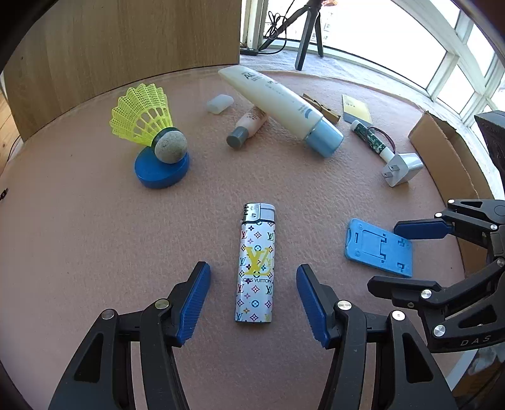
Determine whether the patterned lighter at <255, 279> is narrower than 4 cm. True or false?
True.
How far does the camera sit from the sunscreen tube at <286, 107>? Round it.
Depth: 16 cm.
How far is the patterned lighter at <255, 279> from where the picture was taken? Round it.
That's 12 cm.
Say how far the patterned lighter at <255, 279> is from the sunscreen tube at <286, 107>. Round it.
Roughly 15 cm.
